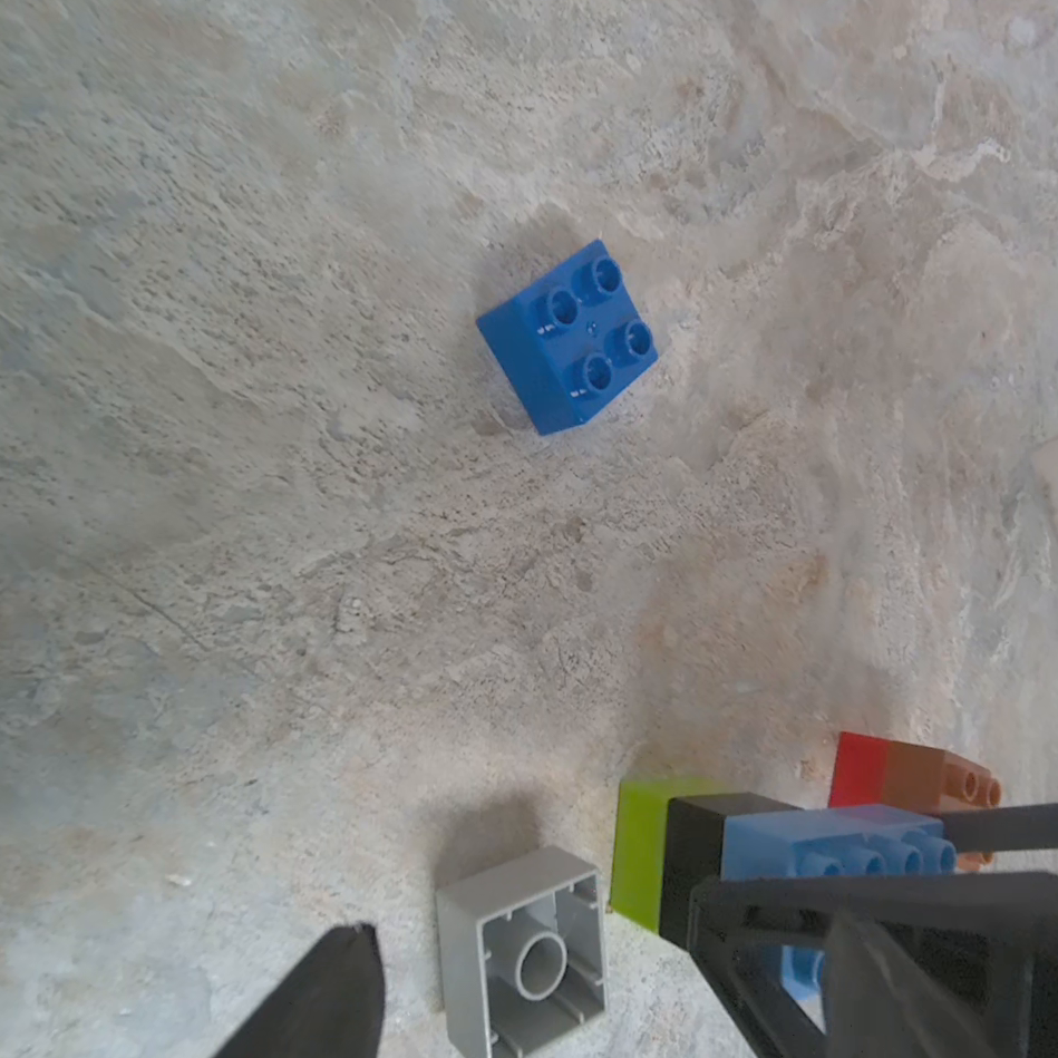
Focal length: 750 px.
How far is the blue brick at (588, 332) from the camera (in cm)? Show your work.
Physical span: about 3.5 cm
Edge pixels: (512, 383), (634, 302)
Span in the image = sqrt((634 - 512)^2 + (383 - 302)^2) = 146 px
Depth = focal length * physical span / span in the image = 750 * 3.5 / 146 = 18.0 cm
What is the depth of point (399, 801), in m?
0.16
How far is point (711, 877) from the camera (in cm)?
16.8
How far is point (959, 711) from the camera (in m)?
0.30
